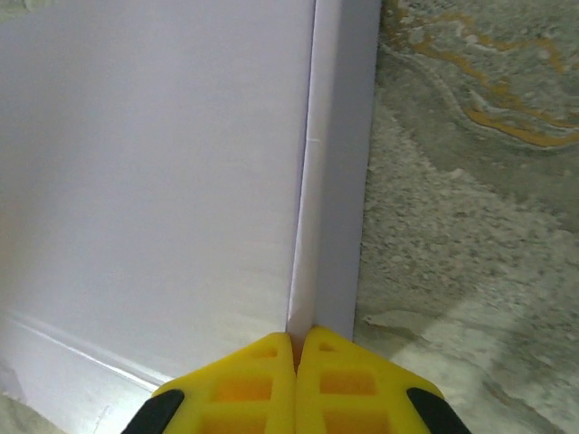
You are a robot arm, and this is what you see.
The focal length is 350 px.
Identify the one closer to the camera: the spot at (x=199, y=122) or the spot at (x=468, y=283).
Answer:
spot at (x=468, y=283)
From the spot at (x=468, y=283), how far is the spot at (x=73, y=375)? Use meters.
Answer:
0.16
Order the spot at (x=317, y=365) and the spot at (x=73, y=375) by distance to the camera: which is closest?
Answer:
spot at (x=317, y=365)
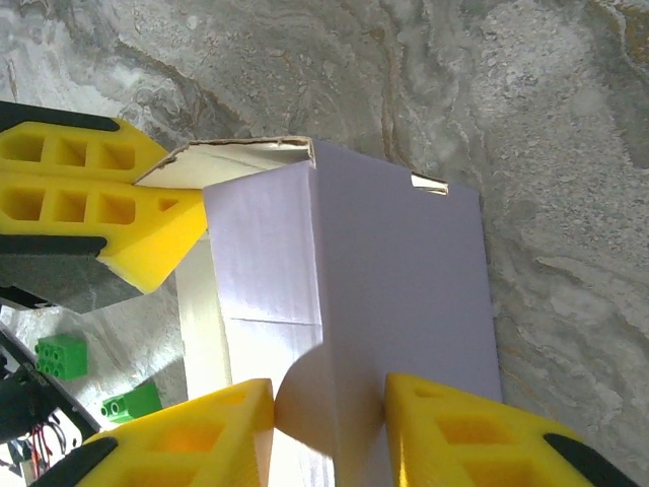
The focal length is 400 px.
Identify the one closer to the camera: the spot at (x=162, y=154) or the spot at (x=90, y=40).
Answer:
spot at (x=162, y=154)
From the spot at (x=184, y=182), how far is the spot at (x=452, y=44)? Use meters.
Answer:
0.16
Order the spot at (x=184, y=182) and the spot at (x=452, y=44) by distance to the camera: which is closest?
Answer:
spot at (x=184, y=182)
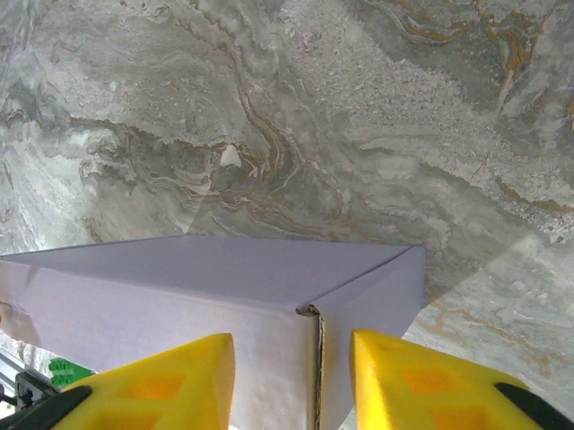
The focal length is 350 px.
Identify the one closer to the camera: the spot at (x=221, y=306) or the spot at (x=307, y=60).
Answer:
spot at (x=221, y=306)
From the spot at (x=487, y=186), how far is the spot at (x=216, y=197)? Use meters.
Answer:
0.20
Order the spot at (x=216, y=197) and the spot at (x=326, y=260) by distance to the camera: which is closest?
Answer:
spot at (x=326, y=260)
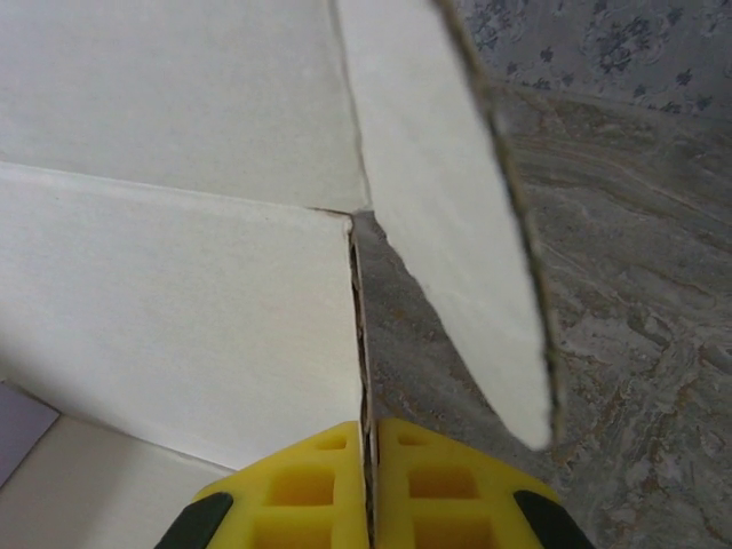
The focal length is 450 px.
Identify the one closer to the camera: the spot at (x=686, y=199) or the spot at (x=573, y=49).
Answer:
spot at (x=686, y=199)
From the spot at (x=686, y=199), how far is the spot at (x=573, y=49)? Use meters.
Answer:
0.17
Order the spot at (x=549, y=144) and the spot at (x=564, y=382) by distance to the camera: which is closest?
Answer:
spot at (x=564, y=382)
